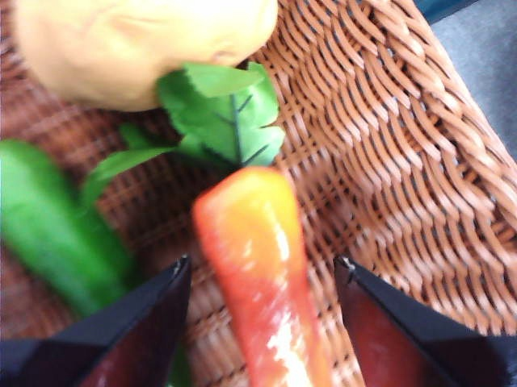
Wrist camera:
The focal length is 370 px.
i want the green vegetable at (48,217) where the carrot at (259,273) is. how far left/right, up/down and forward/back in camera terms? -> 7.4 cm right / 1.8 cm down / 0.8 cm back
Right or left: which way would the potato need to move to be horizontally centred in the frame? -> Right
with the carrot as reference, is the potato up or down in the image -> Up
